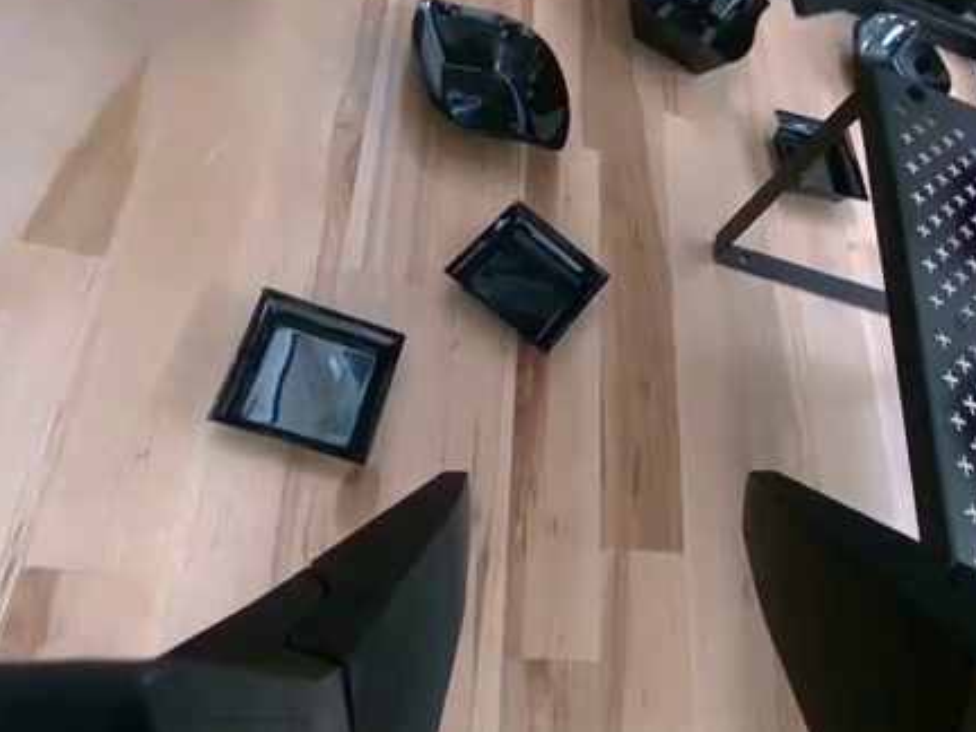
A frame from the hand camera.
[INFO] finger-to-small dish at (493,77) gap: 33.3cm.
[INFO] the small glossy black square plate at (834,181) L/R of the fingertips: Right.
[INFO] the square mini plate at (312,371) side-to-side offset from the fingertips: 10.9cm left.
[INFO] EE-frame vertical error the small glossy black square plate at (834,181): 0.6cm up.
[INFO] forward reach from the fingertips to the small glossy black square plate at (834,181): 39.6cm.
[INFO] fingers to the square mini plate at (312,371) forward along the approach axis: 18.9cm.
